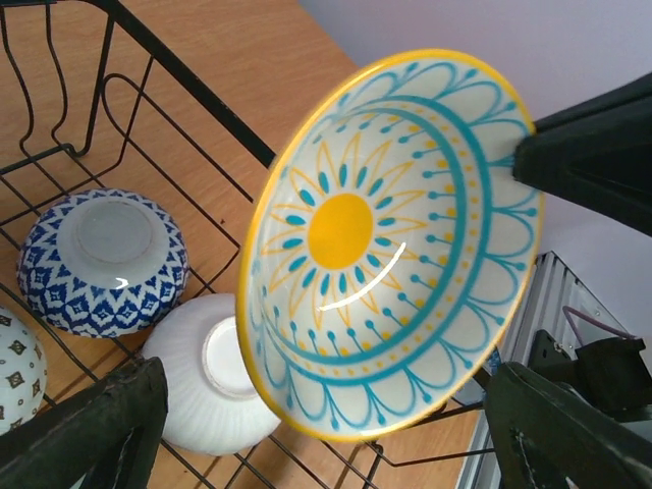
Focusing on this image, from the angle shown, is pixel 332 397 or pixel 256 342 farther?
pixel 332 397

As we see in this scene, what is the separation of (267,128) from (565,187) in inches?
16.76

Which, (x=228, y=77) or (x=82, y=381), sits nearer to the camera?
(x=82, y=381)

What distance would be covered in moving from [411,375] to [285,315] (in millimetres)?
54

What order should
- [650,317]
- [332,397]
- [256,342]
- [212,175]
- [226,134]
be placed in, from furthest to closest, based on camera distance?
[650,317], [226,134], [212,175], [332,397], [256,342]

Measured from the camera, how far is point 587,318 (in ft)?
2.321

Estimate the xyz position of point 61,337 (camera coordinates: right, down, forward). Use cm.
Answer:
(-19.2, 7.1, 29.0)

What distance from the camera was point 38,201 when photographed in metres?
0.323

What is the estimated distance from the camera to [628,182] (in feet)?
0.425

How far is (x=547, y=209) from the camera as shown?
715 mm

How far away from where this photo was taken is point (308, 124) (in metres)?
0.087

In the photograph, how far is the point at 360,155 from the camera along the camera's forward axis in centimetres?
14.6

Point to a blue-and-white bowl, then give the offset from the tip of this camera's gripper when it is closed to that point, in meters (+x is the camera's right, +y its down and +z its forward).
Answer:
[103, 260], offset (-0.143, -0.022, 0.162)

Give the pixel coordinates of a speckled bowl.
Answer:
(15,372)

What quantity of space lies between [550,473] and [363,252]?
0.102m

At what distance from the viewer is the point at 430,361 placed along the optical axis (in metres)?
0.157

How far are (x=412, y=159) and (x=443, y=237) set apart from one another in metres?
0.038

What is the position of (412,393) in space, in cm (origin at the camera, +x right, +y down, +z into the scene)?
(3.3, 5.6, 14.7)

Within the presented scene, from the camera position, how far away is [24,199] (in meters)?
0.317
